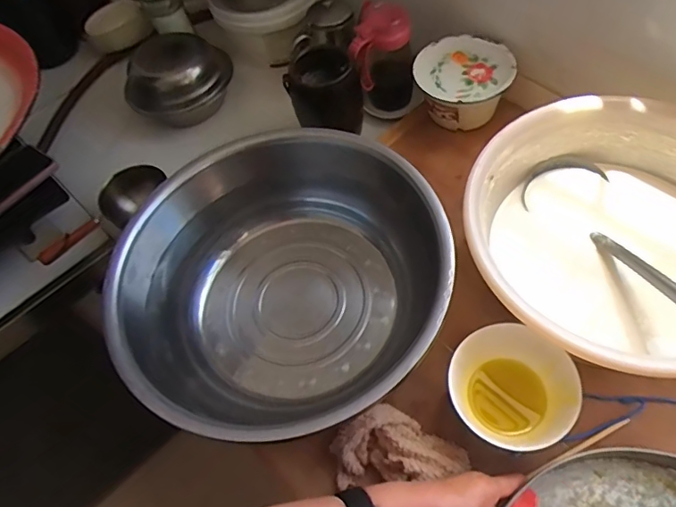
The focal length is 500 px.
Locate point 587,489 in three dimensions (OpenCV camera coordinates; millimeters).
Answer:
(254, 241, 492)

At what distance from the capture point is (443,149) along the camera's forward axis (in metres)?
0.77

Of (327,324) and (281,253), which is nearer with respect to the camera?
(327,324)

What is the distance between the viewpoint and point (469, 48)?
77.5 cm

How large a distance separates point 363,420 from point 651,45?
2.237 feet

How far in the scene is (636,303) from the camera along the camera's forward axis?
560 millimetres

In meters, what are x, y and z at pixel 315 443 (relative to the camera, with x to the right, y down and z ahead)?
(-0.023, 0.206, 0.545)

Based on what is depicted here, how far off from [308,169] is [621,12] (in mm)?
528

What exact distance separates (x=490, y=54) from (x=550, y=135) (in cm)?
20.7

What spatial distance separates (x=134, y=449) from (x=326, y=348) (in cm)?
67.5

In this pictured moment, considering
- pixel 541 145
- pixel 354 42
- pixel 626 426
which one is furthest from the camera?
pixel 354 42

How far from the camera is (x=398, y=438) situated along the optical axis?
0.52 metres

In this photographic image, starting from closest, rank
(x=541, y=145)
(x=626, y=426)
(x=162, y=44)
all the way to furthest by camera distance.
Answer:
(x=626, y=426) → (x=541, y=145) → (x=162, y=44)

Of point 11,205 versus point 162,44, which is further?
point 162,44

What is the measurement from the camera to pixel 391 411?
53.6 centimetres

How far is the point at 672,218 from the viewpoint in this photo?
0.60 m

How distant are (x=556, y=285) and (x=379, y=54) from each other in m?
0.45

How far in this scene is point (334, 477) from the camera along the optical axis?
54.4 cm

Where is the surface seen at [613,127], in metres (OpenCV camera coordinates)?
(0.353, -0.162, 0.618)

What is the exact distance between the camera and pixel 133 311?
1.955 feet

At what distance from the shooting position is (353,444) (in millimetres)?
526

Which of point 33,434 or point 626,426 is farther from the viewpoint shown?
point 33,434

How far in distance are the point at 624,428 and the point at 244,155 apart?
548mm
